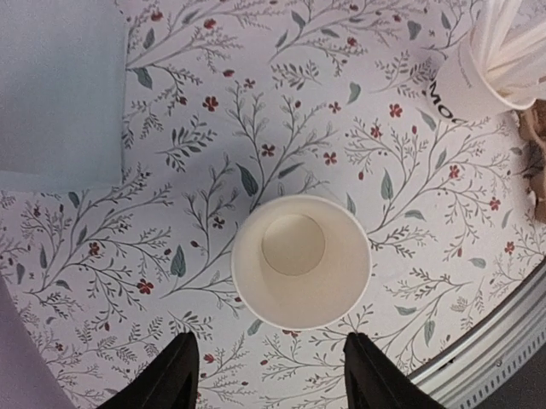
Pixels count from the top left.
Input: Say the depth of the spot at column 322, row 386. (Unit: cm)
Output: 28 cm.
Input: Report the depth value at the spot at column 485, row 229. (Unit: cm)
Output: 28 cm.
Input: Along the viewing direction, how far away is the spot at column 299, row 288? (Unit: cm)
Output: 25 cm.
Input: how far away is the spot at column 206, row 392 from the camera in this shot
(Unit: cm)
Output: 28 cm.
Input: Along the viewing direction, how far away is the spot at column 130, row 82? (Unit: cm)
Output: 29 cm.
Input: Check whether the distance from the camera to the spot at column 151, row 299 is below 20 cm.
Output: No.
